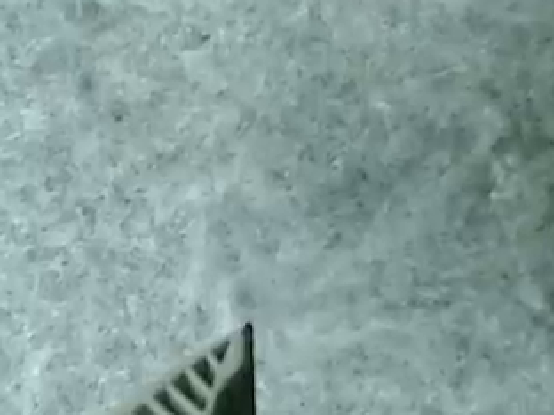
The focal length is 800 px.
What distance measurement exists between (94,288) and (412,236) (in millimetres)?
64

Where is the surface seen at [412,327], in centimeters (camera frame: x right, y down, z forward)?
(2.6, 2.3, 14.9)

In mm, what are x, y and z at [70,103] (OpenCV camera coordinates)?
(-40, -20, 161)

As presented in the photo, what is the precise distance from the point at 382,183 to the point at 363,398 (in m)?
0.041

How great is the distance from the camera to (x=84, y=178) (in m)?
0.162

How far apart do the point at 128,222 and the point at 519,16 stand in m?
0.083

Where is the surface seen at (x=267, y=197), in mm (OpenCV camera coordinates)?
(-2, -2, 153)

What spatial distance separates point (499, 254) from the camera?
0.473ft

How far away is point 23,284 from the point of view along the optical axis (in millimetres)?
167

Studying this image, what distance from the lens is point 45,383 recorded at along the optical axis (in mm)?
168

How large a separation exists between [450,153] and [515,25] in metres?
0.025

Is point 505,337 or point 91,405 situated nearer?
point 505,337

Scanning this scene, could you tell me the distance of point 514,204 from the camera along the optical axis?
0.469ft

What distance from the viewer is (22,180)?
0.165m

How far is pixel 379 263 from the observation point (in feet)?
0.489

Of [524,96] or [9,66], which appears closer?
[524,96]

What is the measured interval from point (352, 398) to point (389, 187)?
41 mm

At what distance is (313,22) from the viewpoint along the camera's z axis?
149mm

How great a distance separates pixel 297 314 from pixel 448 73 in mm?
53

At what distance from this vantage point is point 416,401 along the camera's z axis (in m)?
0.150
